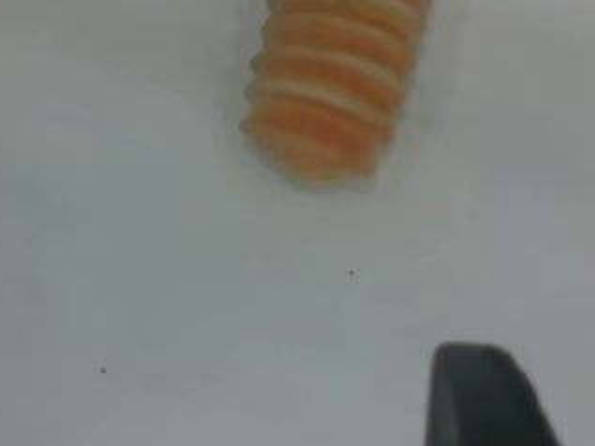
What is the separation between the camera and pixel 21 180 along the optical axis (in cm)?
46.8

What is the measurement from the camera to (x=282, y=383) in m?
0.440

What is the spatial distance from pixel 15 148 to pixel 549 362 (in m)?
0.229

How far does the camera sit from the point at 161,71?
0.482 metres

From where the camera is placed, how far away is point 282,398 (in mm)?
438

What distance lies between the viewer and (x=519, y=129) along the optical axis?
0.470 m

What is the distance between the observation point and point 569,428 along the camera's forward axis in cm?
43.3

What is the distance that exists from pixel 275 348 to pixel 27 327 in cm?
9.9

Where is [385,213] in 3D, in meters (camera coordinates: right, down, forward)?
(0.035, -0.004, 0.460)

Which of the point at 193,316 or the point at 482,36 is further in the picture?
the point at 482,36

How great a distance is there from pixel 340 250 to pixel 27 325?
12.8 centimetres

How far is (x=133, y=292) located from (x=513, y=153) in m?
0.162

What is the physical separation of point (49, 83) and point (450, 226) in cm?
17.9

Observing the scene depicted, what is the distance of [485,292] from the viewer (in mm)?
449

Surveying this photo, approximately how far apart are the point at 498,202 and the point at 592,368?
71mm

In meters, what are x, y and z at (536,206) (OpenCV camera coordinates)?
(0.093, -0.007, 0.460)

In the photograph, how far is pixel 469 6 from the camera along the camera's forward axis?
19.21 inches

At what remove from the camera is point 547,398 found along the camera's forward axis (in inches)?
17.18

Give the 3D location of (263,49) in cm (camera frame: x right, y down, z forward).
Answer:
(-1.3, -7.0, 45.2)
